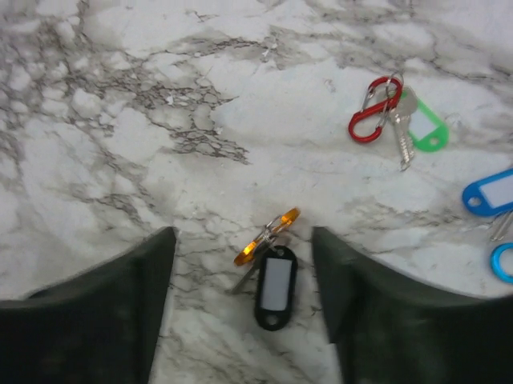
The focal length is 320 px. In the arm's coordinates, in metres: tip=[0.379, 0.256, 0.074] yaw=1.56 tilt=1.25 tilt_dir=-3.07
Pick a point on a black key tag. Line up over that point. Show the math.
Black key tag: pixel (274, 288)
Going straight down, the gripper lands at: (264, 250)
Gap right in the picture ≈ 0.006 m
Gap up in the picture ≈ -0.022 m
Picture right, in the arm's axes = (cos(yaw), sin(yaw)) = (cos(1.56), sin(1.56)) = (0.011, 1.000)
Picture up, in the arm's axes = (-sin(yaw), cos(yaw)) = (-1.000, 0.011)
Move = gap right · picture right + gap up · picture up = 0.006 · (0.011, 1.000) + (-0.022) · (-1.000, 0.011) = (0.022, 0.006) m
New position = tip + move = (0.379, 0.256) + (0.022, 0.006) = (0.401, 0.262) m
Length of the move = √(0.022² + 0.006²) = 0.023 m
Already lined up (within 0.02 m)? 0.023 ≥ 0.02, so no
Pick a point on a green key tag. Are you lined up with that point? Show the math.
Green key tag: pixel (429, 127)
Going straight down, the gripper lands at: (264, 250)
Gap right in the picture ≈ 0.109 m
Gap up in the picture ≈ 0.075 m
Picture right, in the arm's axes = (cos(yaw), sin(yaw)) = (cos(1.56), sin(1.56)) = (0.011, 1.000)
Picture up, in the arm's axes = (-sin(yaw), cos(yaw)) = (-1.000, 0.011)
Move = gap right · picture right + gap up · picture up = 0.109 · (0.011, 1.000) + 0.075 · (-1.000, 0.011) = (-0.074, 0.110) m
New position = tip + move = (0.379, 0.256) + (-0.074, 0.110) = (0.305, 0.366) m
Length of the move = √((-0.074)² + 0.110²) = 0.133 m
Lined up (within 0.02 m)? 0.133 ≥ 0.02, so no
